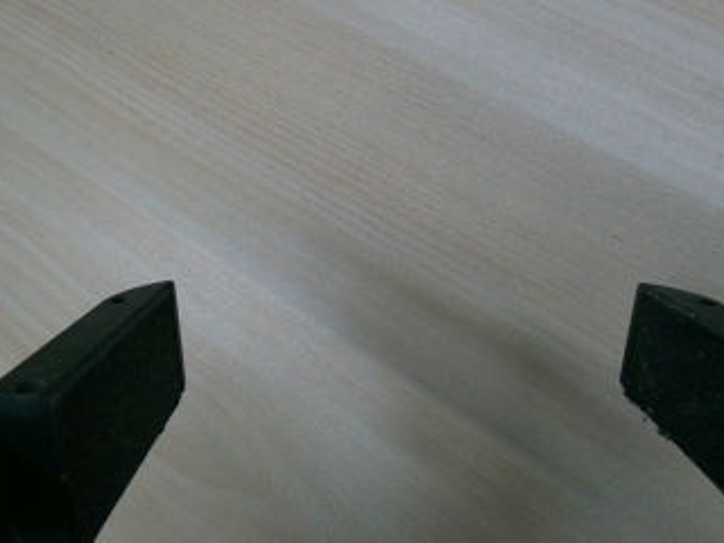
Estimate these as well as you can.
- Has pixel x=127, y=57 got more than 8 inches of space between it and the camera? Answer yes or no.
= no
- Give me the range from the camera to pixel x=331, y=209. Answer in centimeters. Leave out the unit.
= 14.3
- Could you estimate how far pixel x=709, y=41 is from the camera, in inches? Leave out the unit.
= 4.8
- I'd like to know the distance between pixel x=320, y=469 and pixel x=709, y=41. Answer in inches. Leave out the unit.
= 6.0
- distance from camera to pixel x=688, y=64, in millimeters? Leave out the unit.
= 123
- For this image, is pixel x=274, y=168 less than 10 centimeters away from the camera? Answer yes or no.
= no
